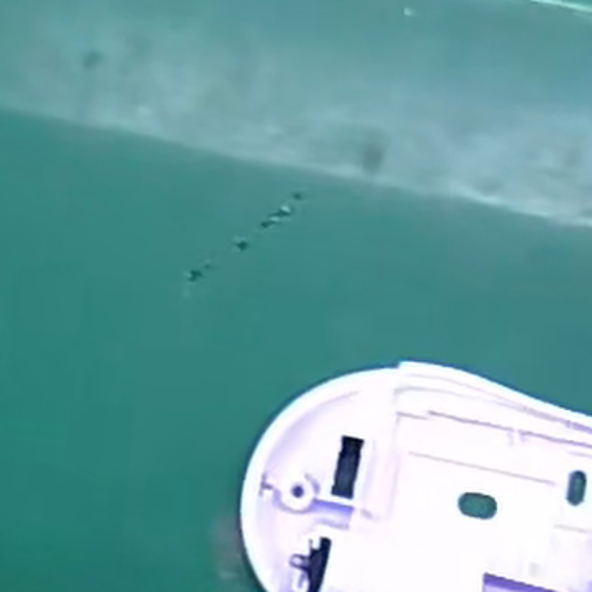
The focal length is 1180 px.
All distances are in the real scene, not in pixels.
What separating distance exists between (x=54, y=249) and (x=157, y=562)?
73 millimetres

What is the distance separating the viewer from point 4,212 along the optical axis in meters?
0.27

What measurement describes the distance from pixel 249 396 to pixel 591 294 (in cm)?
8.5

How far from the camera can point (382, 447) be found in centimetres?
26.0

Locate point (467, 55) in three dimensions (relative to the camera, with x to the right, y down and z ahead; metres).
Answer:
(0.040, -0.055, 0.269)

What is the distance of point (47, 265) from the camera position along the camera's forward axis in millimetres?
266

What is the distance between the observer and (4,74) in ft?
0.88

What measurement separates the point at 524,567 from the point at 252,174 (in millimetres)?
104

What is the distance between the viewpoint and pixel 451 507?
0.26 meters

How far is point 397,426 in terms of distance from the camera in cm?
26.1

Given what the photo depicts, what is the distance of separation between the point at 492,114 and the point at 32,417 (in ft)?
0.41

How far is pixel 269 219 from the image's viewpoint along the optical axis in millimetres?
266

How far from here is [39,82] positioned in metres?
0.27

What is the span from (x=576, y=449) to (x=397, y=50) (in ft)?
0.32

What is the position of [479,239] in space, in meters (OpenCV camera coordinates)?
(0.043, -0.013, 0.275)

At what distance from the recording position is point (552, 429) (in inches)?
10.32

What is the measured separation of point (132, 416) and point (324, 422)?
1.68 inches

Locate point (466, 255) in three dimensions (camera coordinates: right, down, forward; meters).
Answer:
(0.040, -0.009, 0.276)
